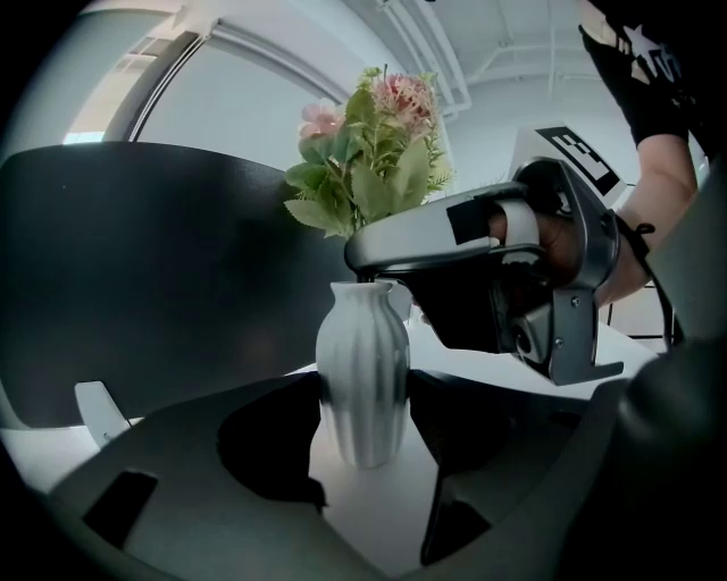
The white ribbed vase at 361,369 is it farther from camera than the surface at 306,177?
No.
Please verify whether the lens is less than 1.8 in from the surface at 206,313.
No.
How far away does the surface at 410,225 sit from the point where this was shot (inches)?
It's roughly 3 in from the lens.
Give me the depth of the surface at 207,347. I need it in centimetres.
Around 11 cm.
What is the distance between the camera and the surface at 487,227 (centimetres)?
It's roughly 6 cm from the lens.
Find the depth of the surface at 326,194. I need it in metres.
0.10 m or so.
